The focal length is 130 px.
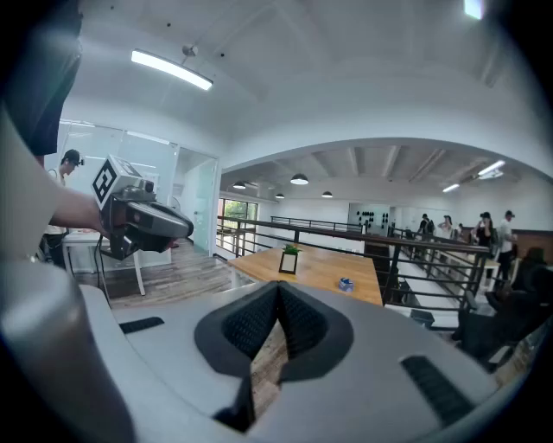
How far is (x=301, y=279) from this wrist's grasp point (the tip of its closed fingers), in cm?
73.5

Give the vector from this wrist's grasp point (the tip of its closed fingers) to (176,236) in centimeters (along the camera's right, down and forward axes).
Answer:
(-13.6, -2.8, 4.9)

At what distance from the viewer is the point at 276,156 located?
6.838 ft

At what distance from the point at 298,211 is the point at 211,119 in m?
5.924

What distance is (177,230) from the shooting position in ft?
0.510

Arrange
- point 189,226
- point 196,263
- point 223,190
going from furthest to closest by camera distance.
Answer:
point 223,190 → point 196,263 → point 189,226

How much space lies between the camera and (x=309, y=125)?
5.492 feet

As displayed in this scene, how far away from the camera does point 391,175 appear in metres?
4.657

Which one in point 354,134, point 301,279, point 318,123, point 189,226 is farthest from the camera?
point 318,123

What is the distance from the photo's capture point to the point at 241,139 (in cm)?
259.4

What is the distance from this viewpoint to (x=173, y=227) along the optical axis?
15.1 cm

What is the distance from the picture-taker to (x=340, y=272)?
0.868 meters

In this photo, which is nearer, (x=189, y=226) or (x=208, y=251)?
(x=189, y=226)

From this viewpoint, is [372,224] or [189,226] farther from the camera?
[372,224]

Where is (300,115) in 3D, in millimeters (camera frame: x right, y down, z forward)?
(340, -1655, 1766)

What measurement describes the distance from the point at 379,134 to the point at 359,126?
0.876 feet

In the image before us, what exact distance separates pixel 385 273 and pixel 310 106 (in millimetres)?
2533

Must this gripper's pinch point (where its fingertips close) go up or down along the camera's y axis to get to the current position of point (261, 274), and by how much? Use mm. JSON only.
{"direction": "down", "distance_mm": 289}

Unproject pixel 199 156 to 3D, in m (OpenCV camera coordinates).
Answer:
(-1.778, -1.397, 2.494)

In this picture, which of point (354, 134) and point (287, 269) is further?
point (354, 134)

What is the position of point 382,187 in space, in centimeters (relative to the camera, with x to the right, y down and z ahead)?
(489.5, -149.5, 517.8)

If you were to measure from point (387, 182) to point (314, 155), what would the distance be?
3864mm

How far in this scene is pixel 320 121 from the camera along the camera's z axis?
1.579m

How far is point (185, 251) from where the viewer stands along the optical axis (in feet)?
9.523

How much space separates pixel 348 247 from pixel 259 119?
5930 millimetres

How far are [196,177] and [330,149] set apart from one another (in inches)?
131.97

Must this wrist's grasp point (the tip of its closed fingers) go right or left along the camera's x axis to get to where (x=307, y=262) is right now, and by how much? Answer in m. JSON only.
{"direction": "right", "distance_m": 0.239}
